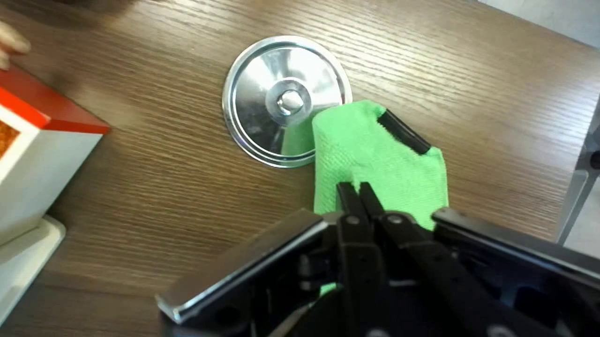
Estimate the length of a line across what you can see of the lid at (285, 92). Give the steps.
Real size: about 10.3 cm
Opposite edges: (247, 153), (317, 43)
Apparent size = sqrt((317 - 247)^2 + (153 - 43)^2) = 130 px
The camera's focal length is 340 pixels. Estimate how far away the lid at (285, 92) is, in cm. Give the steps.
Depth = focal length * real size / apparent size = 340 * 10.3 / 130 = 26.9 cm
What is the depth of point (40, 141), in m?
0.171
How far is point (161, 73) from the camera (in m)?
0.262
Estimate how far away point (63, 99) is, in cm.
23.6
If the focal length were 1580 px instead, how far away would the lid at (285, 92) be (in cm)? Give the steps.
Depth = focal length * real size / apparent size = 1580 * 10.3 / 130 = 125.2 cm
